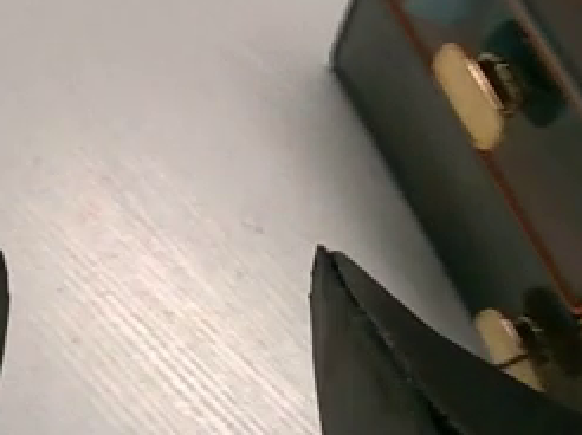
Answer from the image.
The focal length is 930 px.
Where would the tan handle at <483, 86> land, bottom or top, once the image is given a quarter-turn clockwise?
Bottom
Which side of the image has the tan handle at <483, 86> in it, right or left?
Right
